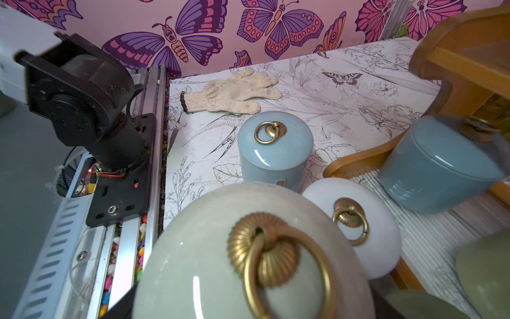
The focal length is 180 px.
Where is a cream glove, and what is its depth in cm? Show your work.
Pixel: (225, 94)
Opposite edges: (192, 112), (277, 80)
Size in pixels = √((277 - 192)² + (112 - 80)²) = 91 px
True size ≈ 20.5 cm
Distance from the camera = focal length × true size / size in pixels = 180 × 20.5 / 91 = 40.5 cm
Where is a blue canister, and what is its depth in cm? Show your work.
Pixel: (275, 137)
Opposite edges: (237, 141), (309, 155)
Size in pixels = √((309 - 237)² + (155 - 141)²) = 73 px
True size ≈ 7.4 cm
Distance from the camera = focal length × true size / size in pixels = 180 × 7.4 / 73 = 18.2 cm
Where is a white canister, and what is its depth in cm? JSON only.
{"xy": [346, 201], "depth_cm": 14.2}
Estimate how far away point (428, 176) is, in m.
0.174
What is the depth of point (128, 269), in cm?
19.8
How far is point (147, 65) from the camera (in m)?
0.493
